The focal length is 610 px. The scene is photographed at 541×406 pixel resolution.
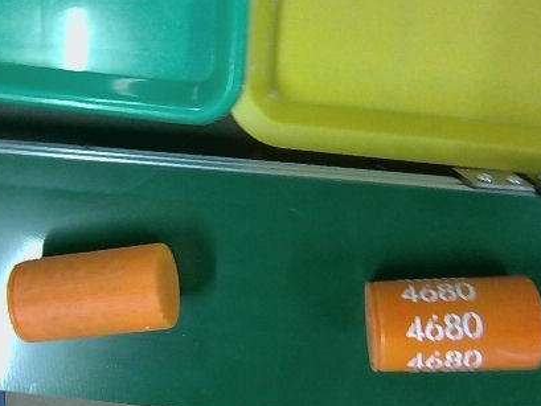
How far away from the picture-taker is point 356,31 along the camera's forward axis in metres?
0.363

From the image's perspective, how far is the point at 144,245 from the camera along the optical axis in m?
0.326

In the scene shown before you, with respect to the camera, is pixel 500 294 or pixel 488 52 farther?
pixel 488 52

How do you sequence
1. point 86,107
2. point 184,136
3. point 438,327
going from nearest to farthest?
point 438,327 < point 86,107 < point 184,136

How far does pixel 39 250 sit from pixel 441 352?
0.736 feet

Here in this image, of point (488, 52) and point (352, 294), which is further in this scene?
point (488, 52)

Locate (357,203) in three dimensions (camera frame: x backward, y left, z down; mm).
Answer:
(-326, -46, 0)

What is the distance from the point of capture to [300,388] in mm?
358

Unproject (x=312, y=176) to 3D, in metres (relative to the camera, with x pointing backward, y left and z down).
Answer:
(-0.322, -0.022, -0.014)

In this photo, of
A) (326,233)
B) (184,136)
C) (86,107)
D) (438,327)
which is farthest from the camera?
(184,136)

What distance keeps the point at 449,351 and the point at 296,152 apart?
144mm

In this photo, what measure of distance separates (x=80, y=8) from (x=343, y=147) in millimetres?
176

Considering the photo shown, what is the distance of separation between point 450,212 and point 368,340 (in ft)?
0.282

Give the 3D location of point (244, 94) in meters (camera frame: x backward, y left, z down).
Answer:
(-0.348, 0.015, -0.061)

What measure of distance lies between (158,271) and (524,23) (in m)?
0.250

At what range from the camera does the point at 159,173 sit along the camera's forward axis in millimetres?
324

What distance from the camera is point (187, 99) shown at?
355 millimetres

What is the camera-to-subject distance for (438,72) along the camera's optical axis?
0.368 meters

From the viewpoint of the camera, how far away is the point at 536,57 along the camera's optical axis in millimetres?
364

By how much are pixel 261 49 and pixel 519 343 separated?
0.209 metres

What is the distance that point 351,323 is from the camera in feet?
1.136

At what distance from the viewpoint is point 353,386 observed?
1.172ft

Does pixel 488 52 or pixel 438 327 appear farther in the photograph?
pixel 488 52
